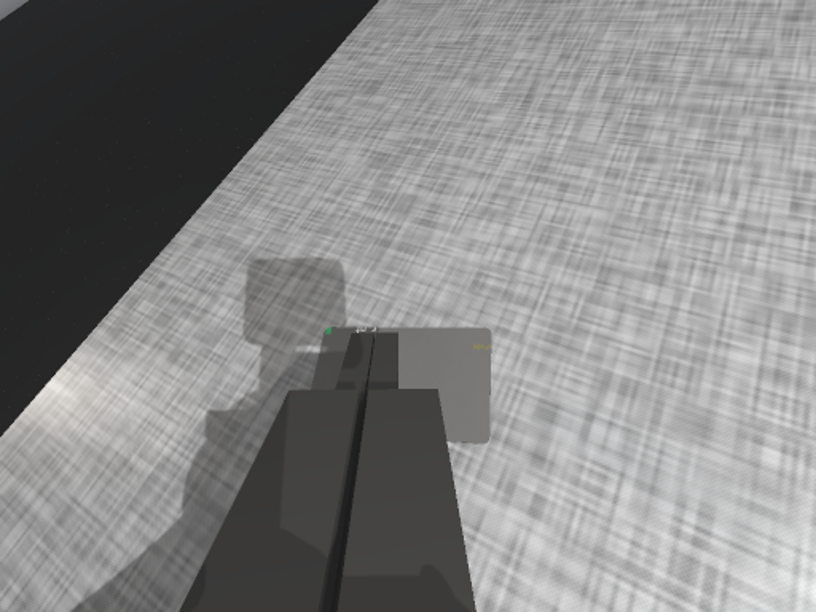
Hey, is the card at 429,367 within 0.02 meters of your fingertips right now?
No
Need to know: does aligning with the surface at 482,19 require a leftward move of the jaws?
No
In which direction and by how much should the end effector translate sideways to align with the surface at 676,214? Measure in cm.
Right 14.8 centimeters
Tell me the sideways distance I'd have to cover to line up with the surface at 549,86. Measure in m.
Right 0.110 meters
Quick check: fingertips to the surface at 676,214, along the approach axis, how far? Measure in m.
0.058 meters
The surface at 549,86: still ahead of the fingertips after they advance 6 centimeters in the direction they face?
Yes
